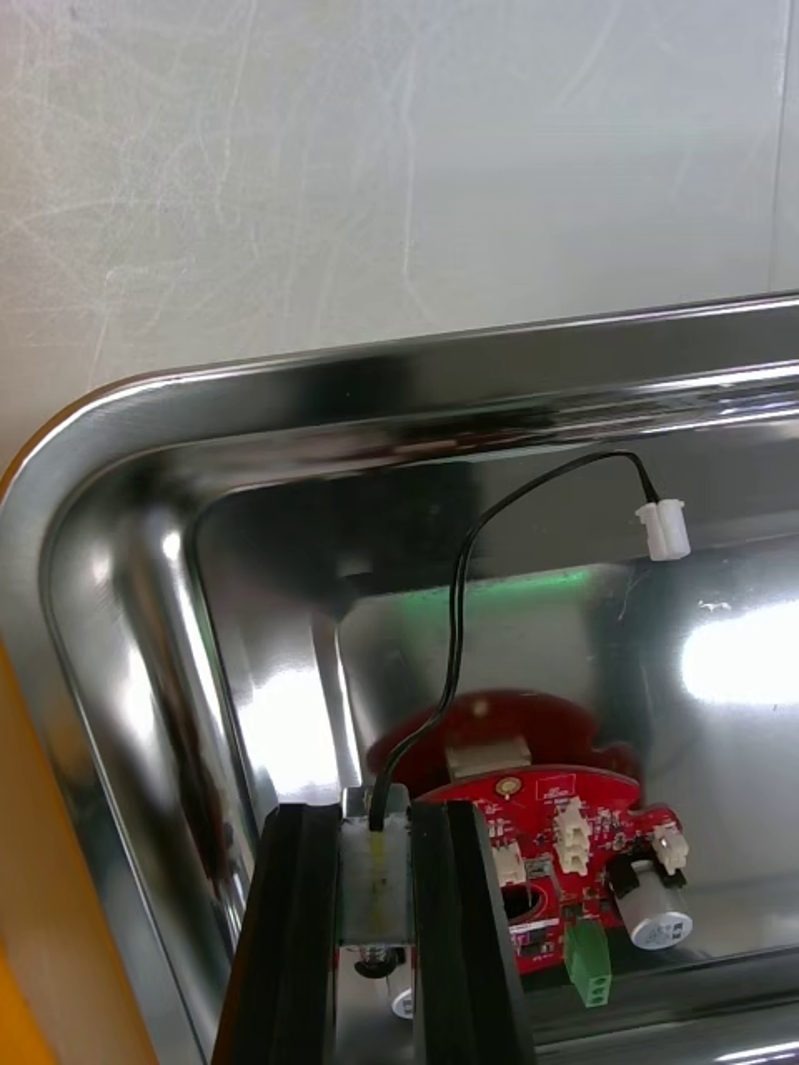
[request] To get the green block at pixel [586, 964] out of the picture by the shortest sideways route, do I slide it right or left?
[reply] right
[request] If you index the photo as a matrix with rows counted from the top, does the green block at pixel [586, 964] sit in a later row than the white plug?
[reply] yes
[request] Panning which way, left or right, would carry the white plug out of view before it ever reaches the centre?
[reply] left
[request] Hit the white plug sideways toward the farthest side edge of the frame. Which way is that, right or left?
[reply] left
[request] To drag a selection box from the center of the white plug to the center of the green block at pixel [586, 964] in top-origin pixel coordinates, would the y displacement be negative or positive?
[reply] positive
